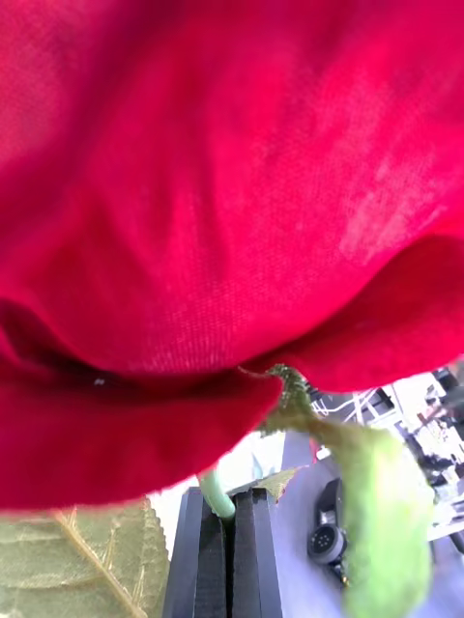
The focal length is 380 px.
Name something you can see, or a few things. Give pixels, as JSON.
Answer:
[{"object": "bloom", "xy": [222, 194]}]

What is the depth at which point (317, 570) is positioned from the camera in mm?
1931

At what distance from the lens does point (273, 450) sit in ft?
2.46

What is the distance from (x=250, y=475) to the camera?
64.1 centimetres

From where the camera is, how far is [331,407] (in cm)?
333.4
